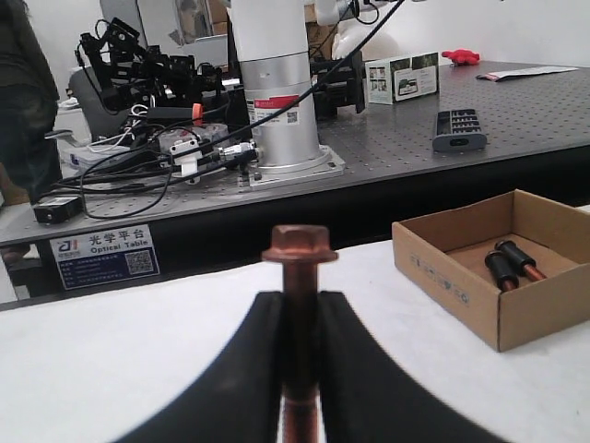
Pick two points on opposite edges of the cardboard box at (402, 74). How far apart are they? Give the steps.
Real span ≈ 9.0 cm
Edges: (400, 57), (406, 99)
Span in the image = √((406 − 400)² + (99 − 57)²) = 42 px
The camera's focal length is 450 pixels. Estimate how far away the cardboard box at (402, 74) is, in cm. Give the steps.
Depth = focal length × real span / span in the image = 450 × 9.0 / 42 = 96.4 cm
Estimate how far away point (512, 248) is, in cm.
43.0
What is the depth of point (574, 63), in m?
1.170
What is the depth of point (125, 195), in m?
0.612
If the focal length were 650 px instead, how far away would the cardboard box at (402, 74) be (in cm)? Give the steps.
Depth = focal length × real span / span in the image = 650 × 9.0 / 42 = 139.3 cm
